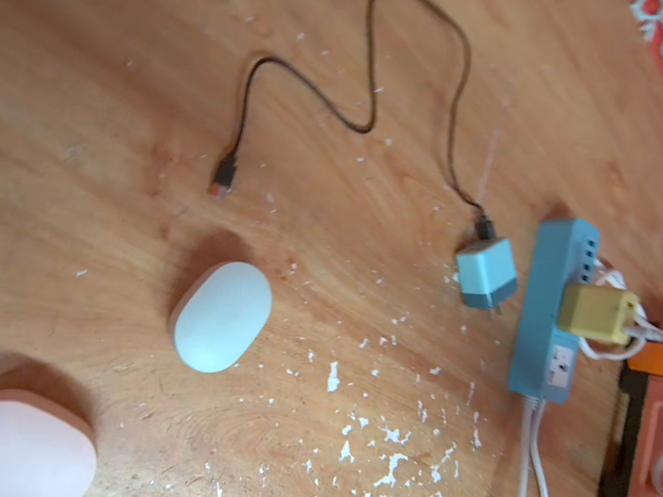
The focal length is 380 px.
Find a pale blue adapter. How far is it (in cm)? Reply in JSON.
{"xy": [487, 274], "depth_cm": 29.8}
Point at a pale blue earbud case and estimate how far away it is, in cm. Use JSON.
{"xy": [221, 315], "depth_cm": 19.7}
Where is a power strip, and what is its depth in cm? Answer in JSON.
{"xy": [549, 310], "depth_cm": 34.7}
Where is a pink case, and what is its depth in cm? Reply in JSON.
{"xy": [17, 451], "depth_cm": 16.3}
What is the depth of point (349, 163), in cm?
25.9
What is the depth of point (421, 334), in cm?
30.4
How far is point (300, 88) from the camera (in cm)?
23.7
